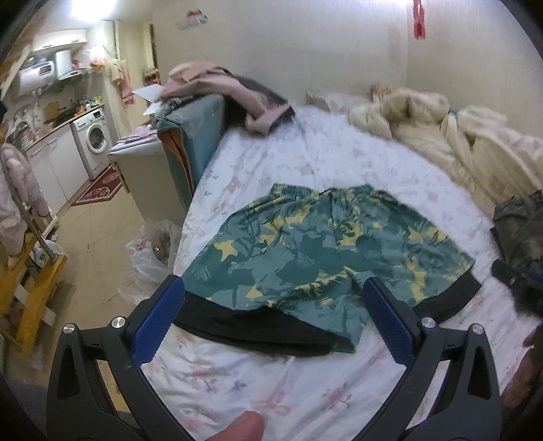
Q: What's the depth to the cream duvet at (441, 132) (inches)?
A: 27.2in
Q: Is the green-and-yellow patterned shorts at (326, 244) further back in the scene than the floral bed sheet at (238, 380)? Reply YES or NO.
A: YES
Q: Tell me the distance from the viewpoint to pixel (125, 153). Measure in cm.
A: 59.1cm
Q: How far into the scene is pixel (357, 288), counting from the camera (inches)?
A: 11.4in
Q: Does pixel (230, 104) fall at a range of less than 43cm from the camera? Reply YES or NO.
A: NO
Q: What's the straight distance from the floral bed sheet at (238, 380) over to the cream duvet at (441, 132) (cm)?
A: 115.1cm
